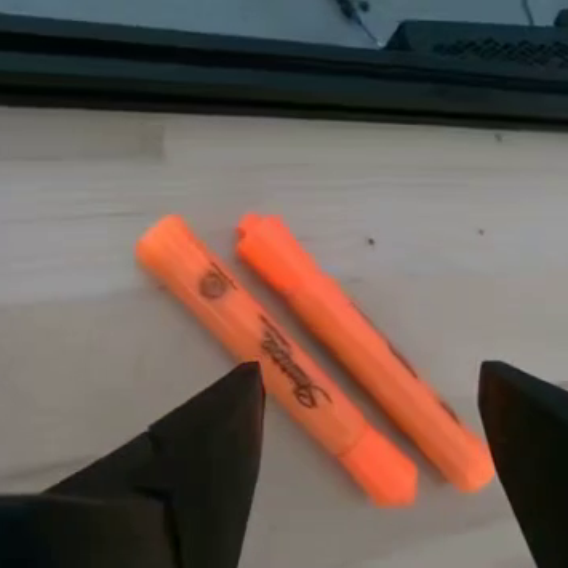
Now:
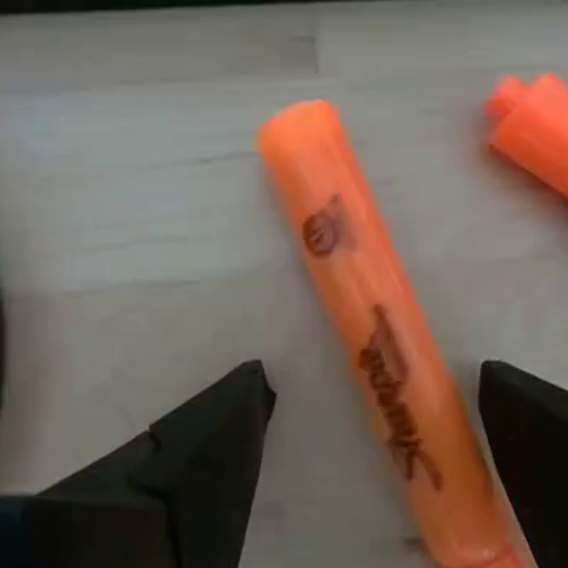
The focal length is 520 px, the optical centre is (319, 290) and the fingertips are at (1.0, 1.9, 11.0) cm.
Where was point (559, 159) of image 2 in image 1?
[274, 267]
